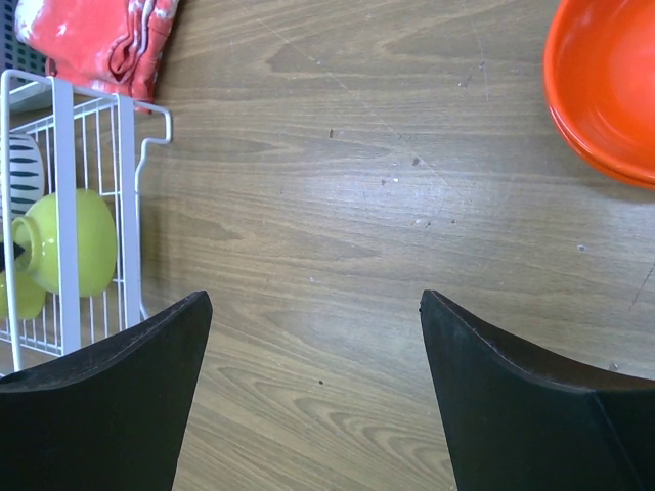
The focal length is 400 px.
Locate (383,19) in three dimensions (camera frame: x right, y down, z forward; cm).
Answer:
(3.7, -16.0, 28.1)

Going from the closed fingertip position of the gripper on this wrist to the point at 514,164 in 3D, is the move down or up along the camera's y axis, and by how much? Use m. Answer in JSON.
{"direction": "up", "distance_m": 0.070}

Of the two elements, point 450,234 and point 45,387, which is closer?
point 45,387

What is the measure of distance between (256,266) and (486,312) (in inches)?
7.59

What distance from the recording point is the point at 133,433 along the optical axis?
0.298ft

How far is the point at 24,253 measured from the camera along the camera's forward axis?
35.8 cm

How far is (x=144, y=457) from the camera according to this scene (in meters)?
0.096

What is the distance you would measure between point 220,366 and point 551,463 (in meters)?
0.357

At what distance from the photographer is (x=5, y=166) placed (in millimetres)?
285

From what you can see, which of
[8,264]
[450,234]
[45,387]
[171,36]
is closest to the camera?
[45,387]

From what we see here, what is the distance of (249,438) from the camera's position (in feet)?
1.205

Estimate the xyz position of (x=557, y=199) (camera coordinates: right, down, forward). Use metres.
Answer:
(0.131, -0.027, 0.230)

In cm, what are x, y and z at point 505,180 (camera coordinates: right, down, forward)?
(10.7, -4.1, 24.4)

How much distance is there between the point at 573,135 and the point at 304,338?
237 millimetres

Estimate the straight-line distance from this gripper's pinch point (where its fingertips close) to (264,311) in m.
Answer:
0.210

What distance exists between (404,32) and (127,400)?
276mm

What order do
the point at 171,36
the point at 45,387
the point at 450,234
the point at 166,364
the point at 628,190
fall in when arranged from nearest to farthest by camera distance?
the point at 45,387, the point at 166,364, the point at 628,190, the point at 450,234, the point at 171,36

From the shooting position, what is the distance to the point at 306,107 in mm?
317

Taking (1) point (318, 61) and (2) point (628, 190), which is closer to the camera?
(2) point (628, 190)

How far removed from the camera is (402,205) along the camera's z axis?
0.916 feet

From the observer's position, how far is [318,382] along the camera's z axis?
32.3cm

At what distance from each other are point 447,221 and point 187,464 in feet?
1.200

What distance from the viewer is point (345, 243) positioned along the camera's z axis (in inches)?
11.99

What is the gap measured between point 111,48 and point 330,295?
0.988 feet

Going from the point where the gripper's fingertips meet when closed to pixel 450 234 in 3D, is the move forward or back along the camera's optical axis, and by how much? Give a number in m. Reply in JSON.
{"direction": "forward", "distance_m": 0.113}

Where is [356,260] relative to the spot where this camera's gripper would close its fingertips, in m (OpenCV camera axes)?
(0.026, -0.010, 0.151)
